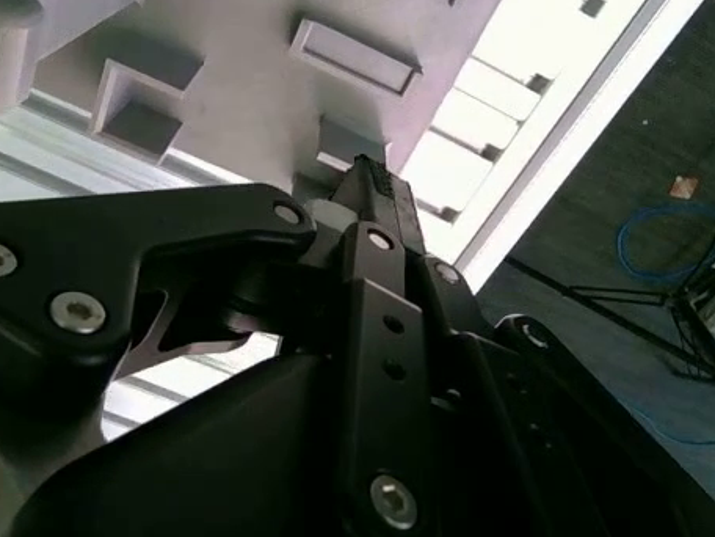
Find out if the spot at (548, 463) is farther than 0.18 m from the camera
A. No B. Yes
A. No
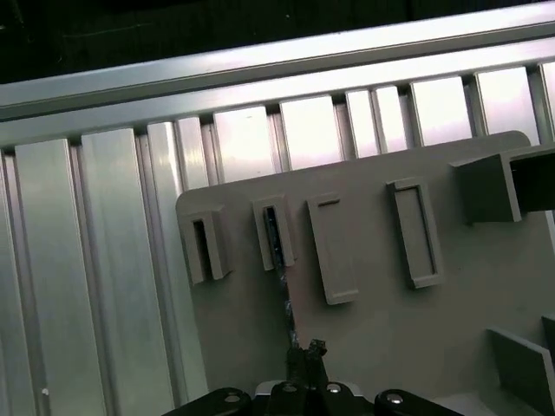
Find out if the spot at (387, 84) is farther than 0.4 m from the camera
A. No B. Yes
A. No
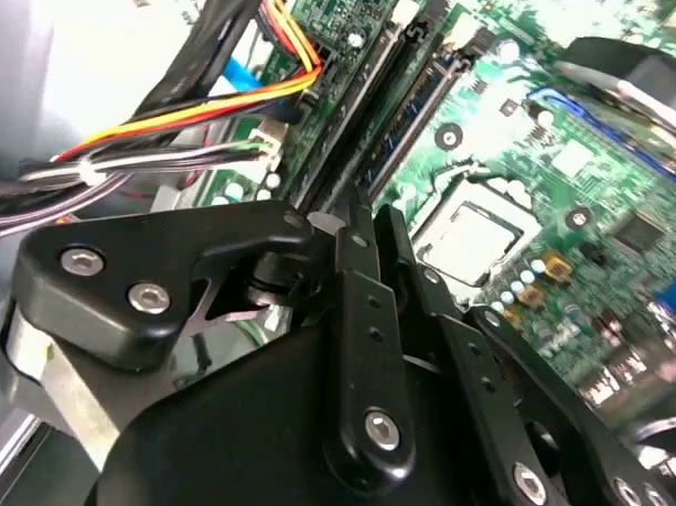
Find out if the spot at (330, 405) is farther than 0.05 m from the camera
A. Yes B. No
A. Yes
